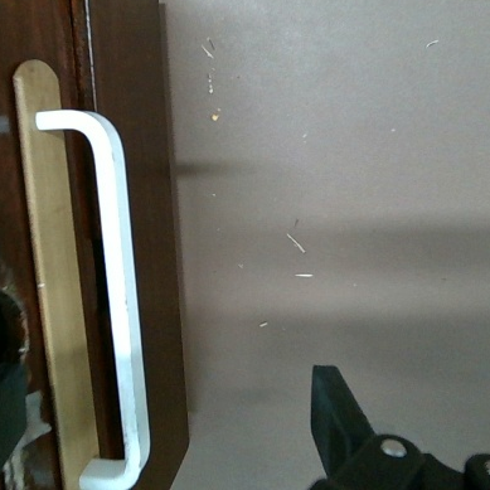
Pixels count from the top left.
<question>Work out whether, in its camera frame, the gripper shifts up or down to point straight at the white handle.</question>
<answer>down</answer>
<question>How far do the fingertips need to slide left or right to match up with the white handle? Answer in inches.</question>
<answer>1.3 inches to the left</answer>
<question>Compute the distance along the gripper's forward axis from the finger tips to the white handle. Answer in inches.</question>
<answer>1.6 inches</answer>
